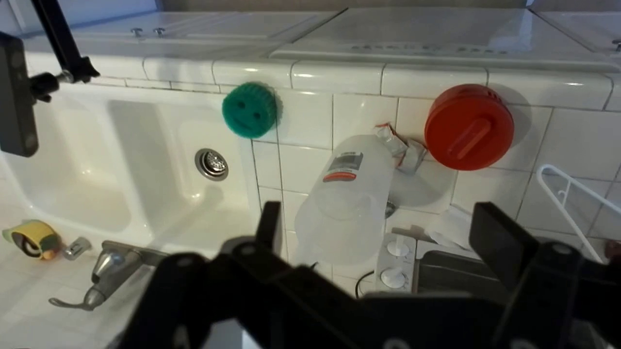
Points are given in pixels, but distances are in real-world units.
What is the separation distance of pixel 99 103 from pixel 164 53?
23.5 cm

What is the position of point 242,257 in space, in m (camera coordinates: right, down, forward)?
(-0.022, 0.026, 0.112)

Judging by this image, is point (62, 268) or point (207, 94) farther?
point (62, 268)

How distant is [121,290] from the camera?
3.358ft

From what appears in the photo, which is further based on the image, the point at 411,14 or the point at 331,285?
the point at 411,14

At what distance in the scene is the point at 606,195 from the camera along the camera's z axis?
22.16 inches

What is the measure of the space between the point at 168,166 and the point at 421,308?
3.582 feet

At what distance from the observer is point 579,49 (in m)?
0.623

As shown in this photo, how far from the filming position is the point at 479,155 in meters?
0.521

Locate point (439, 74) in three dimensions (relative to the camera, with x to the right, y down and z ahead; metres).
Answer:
(0.200, -0.157, 0.556)

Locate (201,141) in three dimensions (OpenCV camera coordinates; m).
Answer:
(-0.321, -0.098, 1.035)

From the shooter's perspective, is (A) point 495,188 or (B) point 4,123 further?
(A) point 495,188

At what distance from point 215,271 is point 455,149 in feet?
1.588

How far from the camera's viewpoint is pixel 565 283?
92mm

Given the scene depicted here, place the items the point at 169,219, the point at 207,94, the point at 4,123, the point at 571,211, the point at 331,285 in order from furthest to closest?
the point at 169,219 → the point at 207,94 → the point at 571,211 → the point at 4,123 → the point at 331,285

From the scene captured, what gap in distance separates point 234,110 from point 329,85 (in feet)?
0.587

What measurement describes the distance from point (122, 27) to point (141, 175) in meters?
0.482

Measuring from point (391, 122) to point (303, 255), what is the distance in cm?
26.9

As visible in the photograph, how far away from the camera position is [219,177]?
109.6 centimetres

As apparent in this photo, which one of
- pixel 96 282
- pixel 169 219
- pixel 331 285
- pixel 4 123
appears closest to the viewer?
pixel 331 285

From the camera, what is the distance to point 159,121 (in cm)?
101.2

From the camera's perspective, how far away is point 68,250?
3.510ft

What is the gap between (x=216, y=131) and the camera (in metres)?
0.988
